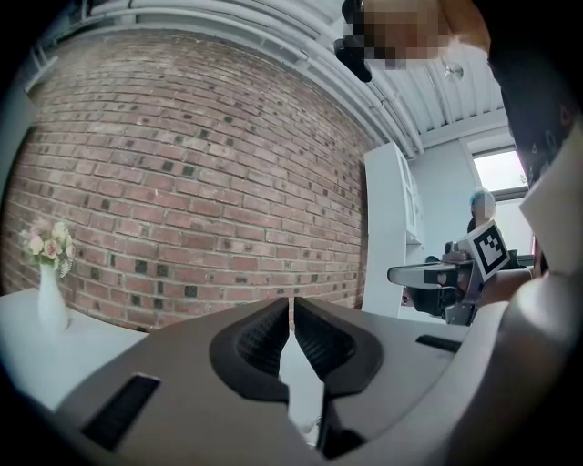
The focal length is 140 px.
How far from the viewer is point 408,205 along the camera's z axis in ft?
2.608

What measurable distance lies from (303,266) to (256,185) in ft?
1.434

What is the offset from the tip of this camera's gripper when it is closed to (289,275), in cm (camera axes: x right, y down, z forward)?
(-1.7, 15.1, 50.5)

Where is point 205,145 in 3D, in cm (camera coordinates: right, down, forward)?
(-34.5, -34.6, 45.0)

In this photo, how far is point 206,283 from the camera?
43.0 cm

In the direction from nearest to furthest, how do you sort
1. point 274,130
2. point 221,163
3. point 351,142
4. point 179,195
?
point 179,195
point 221,163
point 274,130
point 351,142

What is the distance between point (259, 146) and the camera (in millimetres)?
578

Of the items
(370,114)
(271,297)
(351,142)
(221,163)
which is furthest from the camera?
(370,114)

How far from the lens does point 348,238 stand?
0.879 m

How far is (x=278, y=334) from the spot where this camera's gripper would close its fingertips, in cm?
3.7

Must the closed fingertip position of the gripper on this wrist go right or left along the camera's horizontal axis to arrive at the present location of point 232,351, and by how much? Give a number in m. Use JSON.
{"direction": "left", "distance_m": 0.031}

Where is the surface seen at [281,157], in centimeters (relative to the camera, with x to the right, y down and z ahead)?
(-5.0, -36.4, 63.8)

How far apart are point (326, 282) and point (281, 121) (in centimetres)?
95.2

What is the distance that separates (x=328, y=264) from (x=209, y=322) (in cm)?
75.6

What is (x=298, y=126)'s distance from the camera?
725 millimetres

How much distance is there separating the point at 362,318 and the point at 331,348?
0.024 m

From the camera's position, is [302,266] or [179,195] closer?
[179,195]

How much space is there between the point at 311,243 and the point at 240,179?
17.66 inches

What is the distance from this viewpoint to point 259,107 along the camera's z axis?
0.589 m

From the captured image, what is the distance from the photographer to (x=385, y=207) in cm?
81.9

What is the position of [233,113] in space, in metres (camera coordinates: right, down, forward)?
(-0.275, -0.565, 0.514)

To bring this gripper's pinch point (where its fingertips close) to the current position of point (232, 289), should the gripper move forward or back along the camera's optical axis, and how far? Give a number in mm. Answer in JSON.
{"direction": "forward", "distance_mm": 368}

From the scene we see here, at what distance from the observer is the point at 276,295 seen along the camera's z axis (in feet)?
1.879

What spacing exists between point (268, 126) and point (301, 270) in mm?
756

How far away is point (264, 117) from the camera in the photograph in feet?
1.979

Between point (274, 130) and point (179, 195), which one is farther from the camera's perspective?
point (274, 130)

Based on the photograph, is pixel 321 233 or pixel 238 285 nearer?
pixel 238 285
